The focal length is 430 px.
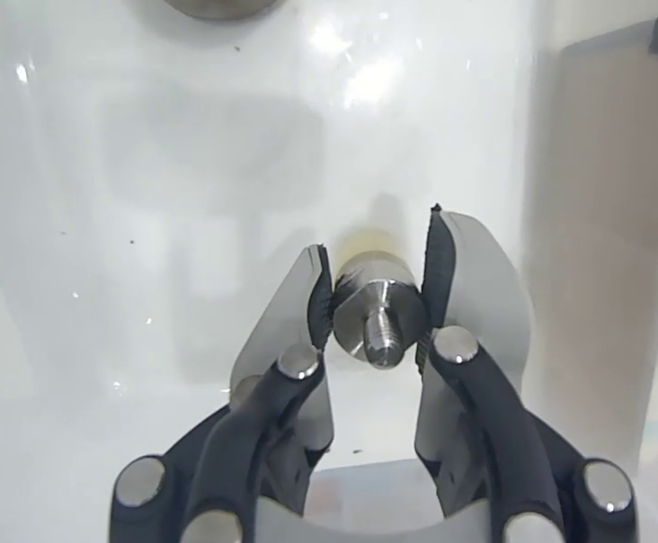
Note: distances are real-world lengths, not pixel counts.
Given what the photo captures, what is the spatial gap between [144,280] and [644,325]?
16.4 centimetres

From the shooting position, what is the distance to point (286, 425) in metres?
0.084

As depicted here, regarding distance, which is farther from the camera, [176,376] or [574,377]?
[176,376]

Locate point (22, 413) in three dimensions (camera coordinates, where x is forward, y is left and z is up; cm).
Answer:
(18.6, 12.2, -5.6)

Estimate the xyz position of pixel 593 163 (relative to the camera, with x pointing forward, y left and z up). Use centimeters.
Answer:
(11.8, -8.0, 3.3)

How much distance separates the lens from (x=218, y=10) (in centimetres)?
11.7

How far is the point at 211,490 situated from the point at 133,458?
0.147 meters

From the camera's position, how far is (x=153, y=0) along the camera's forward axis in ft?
0.438

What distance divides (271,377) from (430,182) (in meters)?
0.096

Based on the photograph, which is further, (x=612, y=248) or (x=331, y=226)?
(x=331, y=226)

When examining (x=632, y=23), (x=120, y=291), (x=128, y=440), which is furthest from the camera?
(x=128, y=440)

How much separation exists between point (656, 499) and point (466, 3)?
6.37 inches

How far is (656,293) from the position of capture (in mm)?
98

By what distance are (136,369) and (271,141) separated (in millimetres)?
103

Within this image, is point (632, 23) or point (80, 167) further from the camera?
point (80, 167)

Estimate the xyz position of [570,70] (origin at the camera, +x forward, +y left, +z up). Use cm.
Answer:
(12.3, -7.6, 6.5)

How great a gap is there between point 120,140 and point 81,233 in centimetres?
3.6

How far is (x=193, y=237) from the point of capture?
16.1 centimetres

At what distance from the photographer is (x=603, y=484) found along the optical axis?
0.211 ft

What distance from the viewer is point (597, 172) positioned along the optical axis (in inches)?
4.60

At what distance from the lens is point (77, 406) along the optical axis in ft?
0.606

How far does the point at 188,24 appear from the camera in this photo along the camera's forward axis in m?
0.136

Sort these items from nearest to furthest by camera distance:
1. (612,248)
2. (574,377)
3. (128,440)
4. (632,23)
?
(632,23) < (612,248) < (574,377) < (128,440)
